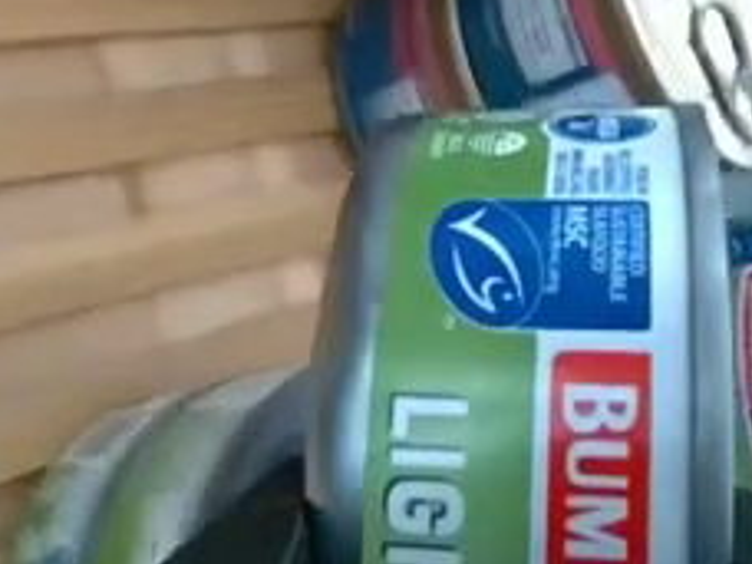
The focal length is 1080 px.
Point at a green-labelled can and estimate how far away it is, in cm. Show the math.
Location: (519, 456)
Opposite edges: (311, 504), (730, 504)
Span in the image = 730 - 311 = 419 px
Physical span: about 3.2 cm
Depth = focal length * physical span / span in the image = 1080 * 3.2 / 419 = 8.2 cm
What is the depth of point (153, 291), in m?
0.226
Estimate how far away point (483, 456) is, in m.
0.083
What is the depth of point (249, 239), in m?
0.245
